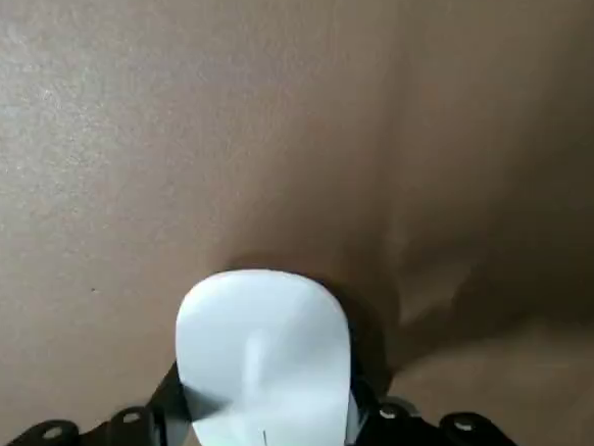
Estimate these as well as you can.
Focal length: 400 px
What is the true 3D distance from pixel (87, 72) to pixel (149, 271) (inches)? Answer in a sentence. The 3D distance between pixel (87, 72) and pixel (149, 271) comes to 2.5 in.
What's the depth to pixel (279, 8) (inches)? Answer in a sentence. Along the camera's viewing axis, pixel (279, 8) is 3.4 in out.
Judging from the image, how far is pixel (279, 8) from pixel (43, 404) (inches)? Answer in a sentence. distance from pixel (279, 8) to pixel (43, 404) is roughly 7.9 in
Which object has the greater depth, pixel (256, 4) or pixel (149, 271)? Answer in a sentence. Of pixel (256, 4) and pixel (149, 271), the one with the larger depth is pixel (149, 271).
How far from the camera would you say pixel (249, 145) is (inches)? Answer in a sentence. The range from the camera to pixel (249, 145) is 4.1 in.
